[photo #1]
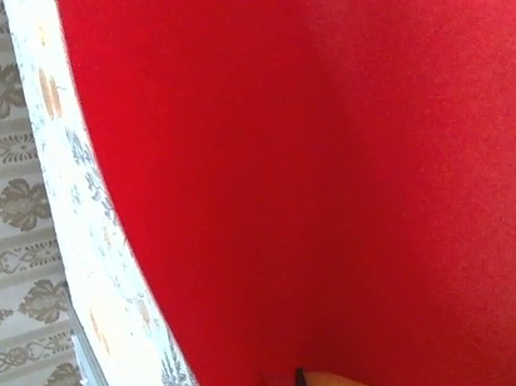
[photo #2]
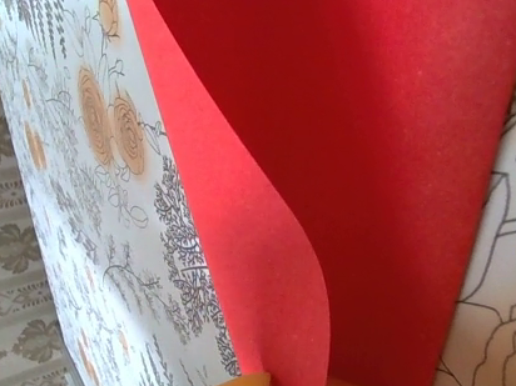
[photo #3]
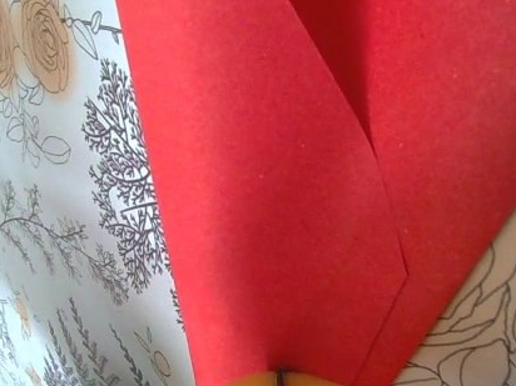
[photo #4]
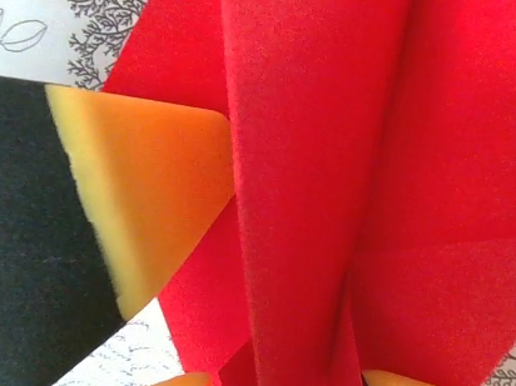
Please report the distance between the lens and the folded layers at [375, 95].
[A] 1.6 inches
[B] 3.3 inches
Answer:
[B]
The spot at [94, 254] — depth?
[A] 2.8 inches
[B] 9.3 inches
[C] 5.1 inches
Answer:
[A]
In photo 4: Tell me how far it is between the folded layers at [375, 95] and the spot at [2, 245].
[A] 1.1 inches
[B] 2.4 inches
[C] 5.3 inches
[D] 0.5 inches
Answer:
[B]
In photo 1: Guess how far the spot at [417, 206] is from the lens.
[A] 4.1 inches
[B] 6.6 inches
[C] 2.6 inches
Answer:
[C]
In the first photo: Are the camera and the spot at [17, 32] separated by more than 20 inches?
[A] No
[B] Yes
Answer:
[A]
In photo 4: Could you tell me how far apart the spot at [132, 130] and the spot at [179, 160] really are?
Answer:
0.4 inches
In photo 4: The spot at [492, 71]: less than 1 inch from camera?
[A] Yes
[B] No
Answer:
[B]
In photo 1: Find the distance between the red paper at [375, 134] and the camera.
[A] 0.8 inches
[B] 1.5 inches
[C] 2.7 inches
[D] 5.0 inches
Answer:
[C]
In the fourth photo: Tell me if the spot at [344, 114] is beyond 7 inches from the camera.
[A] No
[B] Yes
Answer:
[A]
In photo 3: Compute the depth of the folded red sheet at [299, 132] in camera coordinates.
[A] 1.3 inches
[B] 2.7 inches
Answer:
[B]
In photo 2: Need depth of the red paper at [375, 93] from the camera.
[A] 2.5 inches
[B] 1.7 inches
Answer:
[A]
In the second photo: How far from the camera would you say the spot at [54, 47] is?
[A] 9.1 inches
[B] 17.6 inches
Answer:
[A]
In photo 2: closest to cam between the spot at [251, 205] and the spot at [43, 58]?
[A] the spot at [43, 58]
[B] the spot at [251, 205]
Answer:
[B]
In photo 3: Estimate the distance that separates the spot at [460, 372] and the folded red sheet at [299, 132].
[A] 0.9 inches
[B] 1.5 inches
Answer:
[B]
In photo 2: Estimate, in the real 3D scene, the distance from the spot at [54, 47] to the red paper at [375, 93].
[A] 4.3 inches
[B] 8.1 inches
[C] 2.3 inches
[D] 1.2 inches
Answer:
[B]
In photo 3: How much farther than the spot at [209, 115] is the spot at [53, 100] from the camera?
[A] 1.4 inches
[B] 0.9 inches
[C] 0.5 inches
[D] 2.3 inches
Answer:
[D]
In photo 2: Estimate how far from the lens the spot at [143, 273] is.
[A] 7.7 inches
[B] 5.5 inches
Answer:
[A]
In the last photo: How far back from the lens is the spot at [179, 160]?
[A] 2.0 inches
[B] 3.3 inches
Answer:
[B]
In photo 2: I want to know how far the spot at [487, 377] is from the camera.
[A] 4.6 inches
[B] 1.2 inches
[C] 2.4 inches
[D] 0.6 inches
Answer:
[C]
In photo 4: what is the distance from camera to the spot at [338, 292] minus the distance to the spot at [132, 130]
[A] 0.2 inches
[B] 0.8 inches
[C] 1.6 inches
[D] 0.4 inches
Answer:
[B]
